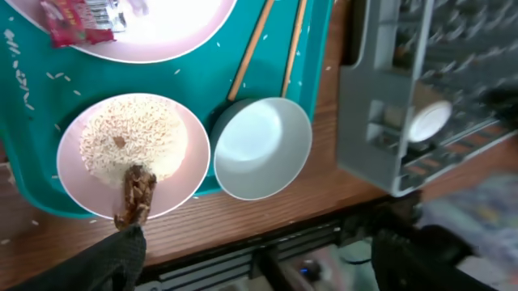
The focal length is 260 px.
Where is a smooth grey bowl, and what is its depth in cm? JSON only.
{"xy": [263, 149], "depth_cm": 33.7}
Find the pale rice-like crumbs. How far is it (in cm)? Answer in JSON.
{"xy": [129, 141], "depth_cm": 24.3}
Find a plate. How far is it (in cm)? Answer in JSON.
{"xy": [179, 36], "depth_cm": 23.6}
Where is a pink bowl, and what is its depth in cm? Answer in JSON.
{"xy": [81, 194], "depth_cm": 22.1}
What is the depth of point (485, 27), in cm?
42.2
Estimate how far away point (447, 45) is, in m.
0.406
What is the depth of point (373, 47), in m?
0.299
